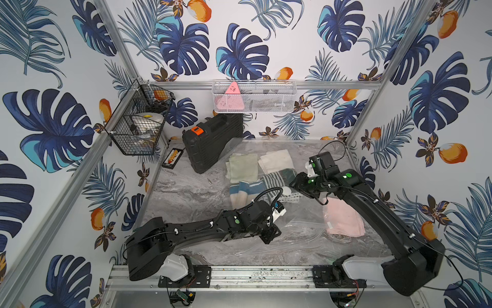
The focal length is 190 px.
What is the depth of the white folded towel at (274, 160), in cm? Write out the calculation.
True size ≈ 19.3 cm
Endpoints: (258, 163), (291, 157)
Size in the image = √((291 - 258)² + (163 - 157)²) = 34 px
Distance = focal length × true size / size in the image = 190 × 19.3 / 34 = 107.9 cm
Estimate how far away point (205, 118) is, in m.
1.142
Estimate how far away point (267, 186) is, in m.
0.974
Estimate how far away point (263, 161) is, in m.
1.111
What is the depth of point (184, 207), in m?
0.956
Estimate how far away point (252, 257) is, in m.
0.808
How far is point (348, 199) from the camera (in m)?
0.519
